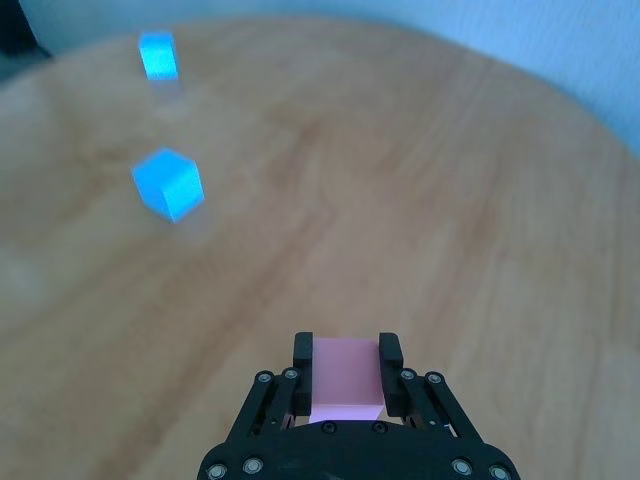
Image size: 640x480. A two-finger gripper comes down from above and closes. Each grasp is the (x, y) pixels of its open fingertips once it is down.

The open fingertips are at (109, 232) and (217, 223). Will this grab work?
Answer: No

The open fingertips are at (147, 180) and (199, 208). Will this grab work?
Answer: Yes

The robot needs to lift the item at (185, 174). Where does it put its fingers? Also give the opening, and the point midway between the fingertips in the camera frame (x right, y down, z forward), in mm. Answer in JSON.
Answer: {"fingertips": [[122, 193], [220, 190]], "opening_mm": 68, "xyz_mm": [-105, -36, 279]}

